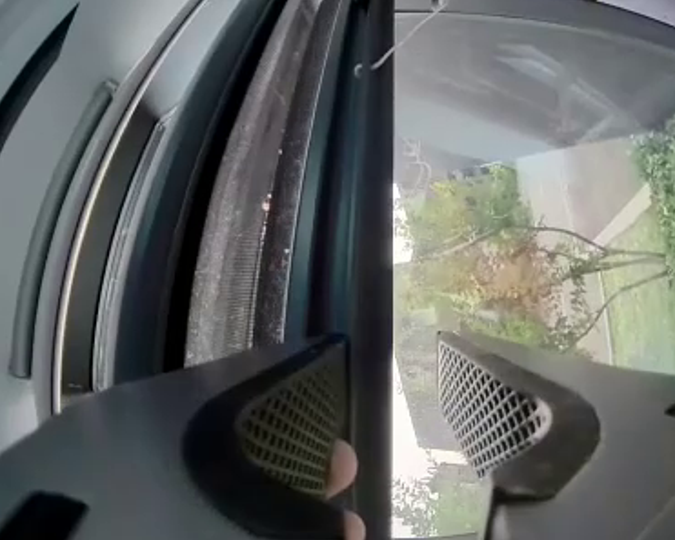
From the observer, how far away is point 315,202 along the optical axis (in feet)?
0.43

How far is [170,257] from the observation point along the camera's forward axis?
0.17 metres

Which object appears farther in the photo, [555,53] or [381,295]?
[555,53]

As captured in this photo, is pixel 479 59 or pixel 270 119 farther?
pixel 479 59

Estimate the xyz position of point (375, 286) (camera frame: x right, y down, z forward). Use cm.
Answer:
(1.6, 0.7, 12.2)

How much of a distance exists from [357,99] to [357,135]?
0.03m

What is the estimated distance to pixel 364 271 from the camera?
0.12 meters

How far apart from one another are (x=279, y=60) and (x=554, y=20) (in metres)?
0.46

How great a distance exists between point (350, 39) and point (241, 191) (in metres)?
0.12

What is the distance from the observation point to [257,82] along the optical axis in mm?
188

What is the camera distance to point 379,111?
5.02 inches

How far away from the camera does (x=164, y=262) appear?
0.563 ft

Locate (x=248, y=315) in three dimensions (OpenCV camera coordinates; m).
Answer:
(-0.049, 0.026, 0.157)

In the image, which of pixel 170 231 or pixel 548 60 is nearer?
pixel 170 231

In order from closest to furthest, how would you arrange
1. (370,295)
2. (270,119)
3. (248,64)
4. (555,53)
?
(370,295)
(270,119)
(248,64)
(555,53)

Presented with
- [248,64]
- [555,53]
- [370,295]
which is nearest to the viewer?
[370,295]

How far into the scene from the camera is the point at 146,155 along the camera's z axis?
70.2 centimetres

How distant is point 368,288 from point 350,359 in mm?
31

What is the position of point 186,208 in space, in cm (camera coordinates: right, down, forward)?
(-10.3, -3.7, 17.8)

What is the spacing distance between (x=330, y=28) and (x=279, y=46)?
0.06m

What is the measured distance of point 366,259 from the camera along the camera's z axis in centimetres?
12.2

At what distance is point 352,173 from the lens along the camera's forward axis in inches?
4.92

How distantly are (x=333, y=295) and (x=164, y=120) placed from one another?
875 mm
